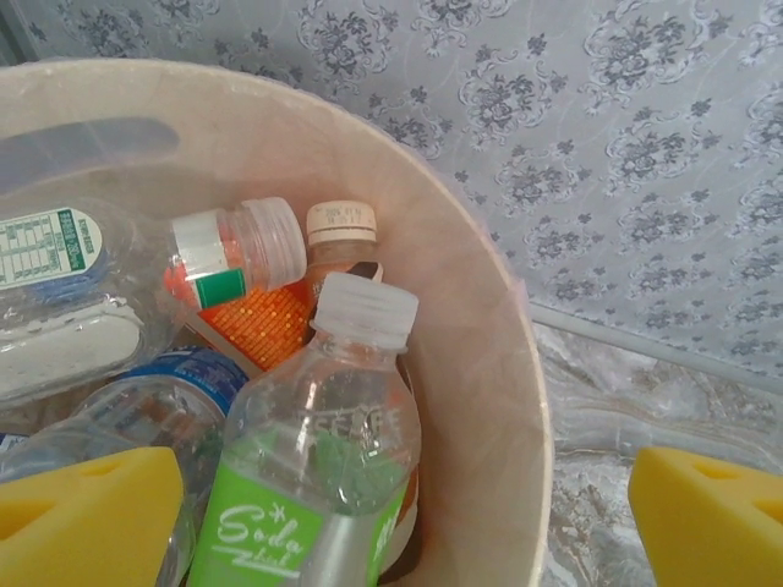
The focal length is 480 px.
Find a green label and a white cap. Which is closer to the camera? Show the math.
Green label: at (259, 535), depth ~ 13.7 cm
White cap: at (282, 239), depth ~ 21.4 cm
Compare the depths: 13.7 < 21.4
Answer: green label
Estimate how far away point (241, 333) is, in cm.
22.6
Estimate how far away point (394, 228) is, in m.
0.227
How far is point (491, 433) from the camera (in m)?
0.188
